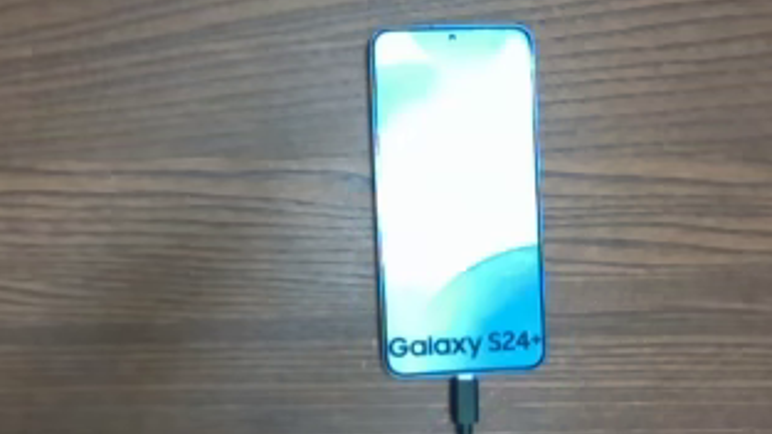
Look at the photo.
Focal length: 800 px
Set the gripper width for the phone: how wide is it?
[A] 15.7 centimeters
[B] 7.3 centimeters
B
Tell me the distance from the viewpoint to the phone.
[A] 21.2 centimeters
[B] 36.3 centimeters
B
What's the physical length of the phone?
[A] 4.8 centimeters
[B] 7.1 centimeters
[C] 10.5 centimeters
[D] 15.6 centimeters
D
